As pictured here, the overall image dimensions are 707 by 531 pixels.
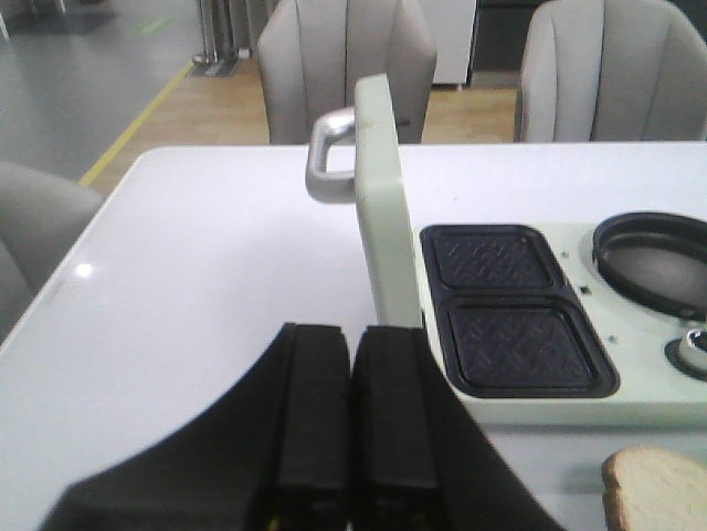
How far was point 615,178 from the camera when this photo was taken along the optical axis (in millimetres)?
845

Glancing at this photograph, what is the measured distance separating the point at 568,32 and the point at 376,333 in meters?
1.405

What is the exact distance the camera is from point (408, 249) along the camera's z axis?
33.5 cm

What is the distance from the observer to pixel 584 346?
1.532 feet

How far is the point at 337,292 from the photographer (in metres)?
0.622

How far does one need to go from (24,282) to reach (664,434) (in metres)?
0.771

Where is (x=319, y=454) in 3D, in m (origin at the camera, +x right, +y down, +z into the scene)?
(-0.005, 0.030, 0.077)

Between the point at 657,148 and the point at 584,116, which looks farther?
the point at 584,116

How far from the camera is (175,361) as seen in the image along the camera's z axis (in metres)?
0.538

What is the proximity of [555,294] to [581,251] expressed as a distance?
0.279ft

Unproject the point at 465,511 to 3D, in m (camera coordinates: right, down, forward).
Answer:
(0.013, 0.033, 0.066)

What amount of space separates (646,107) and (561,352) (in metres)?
1.128

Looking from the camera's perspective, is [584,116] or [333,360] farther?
[584,116]

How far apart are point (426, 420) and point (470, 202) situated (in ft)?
2.375

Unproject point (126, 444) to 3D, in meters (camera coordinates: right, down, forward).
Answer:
(-0.192, 0.171, 0.461)

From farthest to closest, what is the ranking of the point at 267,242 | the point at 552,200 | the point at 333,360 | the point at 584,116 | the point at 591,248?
1. the point at 584,116
2. the point at 552,200
3. the point at 267,242
4. the point at 591,248
5. the point at 333,360

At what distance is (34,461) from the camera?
44.7 cm

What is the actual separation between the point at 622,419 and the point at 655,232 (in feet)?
0.851

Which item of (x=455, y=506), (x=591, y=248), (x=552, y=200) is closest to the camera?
(x=455, y=506)

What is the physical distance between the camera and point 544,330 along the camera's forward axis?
490 millimetres

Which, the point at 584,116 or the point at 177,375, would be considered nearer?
the point at 177,375

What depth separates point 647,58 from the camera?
4.330ft

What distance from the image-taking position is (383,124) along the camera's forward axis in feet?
1.347
